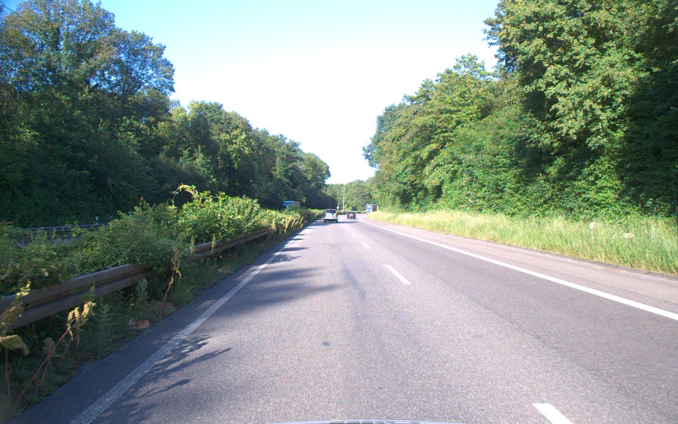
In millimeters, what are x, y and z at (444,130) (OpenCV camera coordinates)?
(10639, -7850, 60580)

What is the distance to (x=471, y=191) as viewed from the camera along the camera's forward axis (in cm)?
4756

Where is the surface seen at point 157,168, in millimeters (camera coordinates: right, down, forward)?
(-22464, -4545, 68457)

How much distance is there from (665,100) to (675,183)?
4.14 metres

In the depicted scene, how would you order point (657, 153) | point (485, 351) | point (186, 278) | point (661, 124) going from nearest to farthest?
point (485, 351)
point (186, 278)
point (661, 124)
point (657, 153)

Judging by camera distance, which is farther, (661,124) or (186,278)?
(661,124)

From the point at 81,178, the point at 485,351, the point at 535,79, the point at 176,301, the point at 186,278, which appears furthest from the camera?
the point at 81,178

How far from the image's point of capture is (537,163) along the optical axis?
110ft

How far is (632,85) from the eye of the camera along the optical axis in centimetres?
2330

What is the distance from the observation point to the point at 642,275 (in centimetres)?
1427

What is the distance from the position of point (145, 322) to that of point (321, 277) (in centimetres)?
614

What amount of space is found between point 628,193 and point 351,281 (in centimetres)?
1609

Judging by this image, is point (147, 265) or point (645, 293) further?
point (645, 293)

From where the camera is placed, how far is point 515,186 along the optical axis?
3657cm

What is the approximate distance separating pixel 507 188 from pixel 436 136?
24077 millimetres

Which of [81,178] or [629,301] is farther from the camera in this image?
[81,178]

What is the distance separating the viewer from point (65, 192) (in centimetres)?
4292

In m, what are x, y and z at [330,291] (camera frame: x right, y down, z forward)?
(-0.27, 1.52, 11.01)

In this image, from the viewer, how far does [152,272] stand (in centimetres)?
900

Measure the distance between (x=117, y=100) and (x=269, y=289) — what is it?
251 feet

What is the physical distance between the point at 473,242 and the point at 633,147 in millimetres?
8478

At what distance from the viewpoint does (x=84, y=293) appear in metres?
6.48

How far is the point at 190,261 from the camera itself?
11.5 metres
